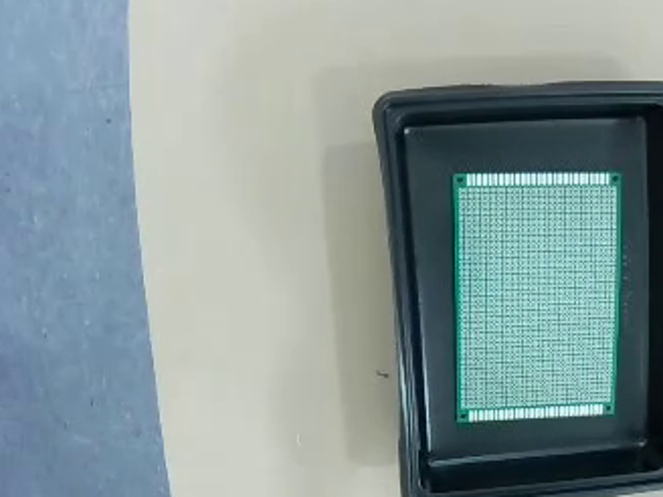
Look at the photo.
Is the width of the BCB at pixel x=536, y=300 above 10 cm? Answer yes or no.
no
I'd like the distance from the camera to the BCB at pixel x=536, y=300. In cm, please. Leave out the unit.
33.8
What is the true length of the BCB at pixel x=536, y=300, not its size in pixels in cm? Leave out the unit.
11.8
